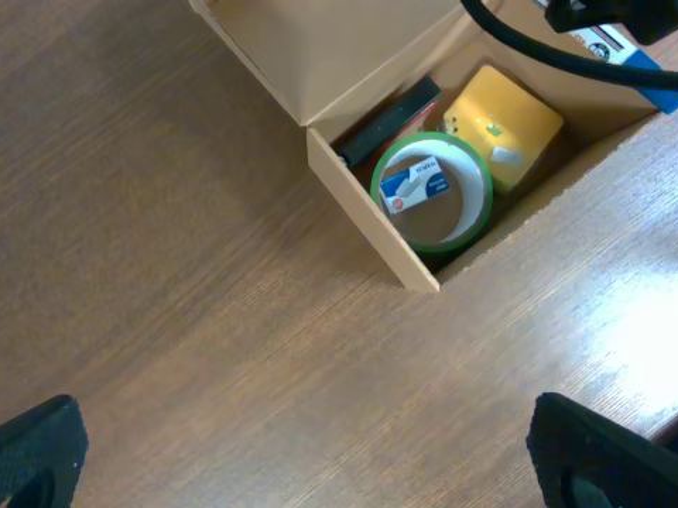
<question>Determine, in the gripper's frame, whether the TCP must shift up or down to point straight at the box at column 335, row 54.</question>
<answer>up</answer>
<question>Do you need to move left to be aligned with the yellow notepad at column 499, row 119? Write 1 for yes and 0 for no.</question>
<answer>0</answer>
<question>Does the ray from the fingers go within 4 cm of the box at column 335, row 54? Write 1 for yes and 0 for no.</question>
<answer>0</answer>
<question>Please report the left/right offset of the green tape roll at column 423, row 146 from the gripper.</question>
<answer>8 cm to the right</answer>
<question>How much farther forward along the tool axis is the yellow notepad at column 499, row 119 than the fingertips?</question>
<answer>31 cm</answer>
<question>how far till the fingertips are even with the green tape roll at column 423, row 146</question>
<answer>27 cm</answer>
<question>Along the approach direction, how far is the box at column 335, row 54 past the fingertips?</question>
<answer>25 cm</answer>
